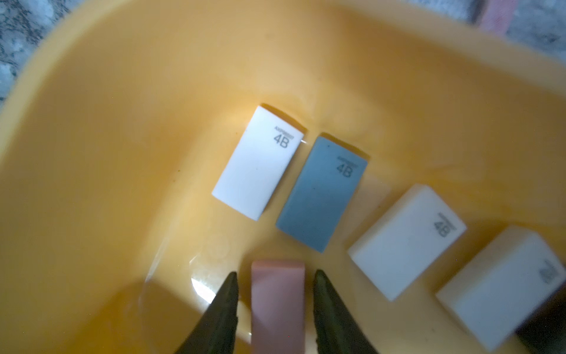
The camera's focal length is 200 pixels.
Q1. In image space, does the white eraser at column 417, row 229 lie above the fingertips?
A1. Yes.

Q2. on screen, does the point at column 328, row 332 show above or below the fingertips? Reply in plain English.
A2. In the picture, the point at column 328, row 332 is below the fingertips.

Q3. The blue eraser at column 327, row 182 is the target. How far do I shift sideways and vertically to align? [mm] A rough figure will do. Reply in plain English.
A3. 22 mm to the right and 44 mm up, roughly.

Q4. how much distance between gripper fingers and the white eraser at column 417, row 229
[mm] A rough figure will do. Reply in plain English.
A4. Something like 67 mm.

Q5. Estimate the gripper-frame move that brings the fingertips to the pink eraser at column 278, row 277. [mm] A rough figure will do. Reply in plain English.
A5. Approximately 0 mm to the right, 9 mm up and 2 mm back.

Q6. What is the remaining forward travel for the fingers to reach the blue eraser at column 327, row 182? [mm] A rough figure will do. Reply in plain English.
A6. 15 mm or so.

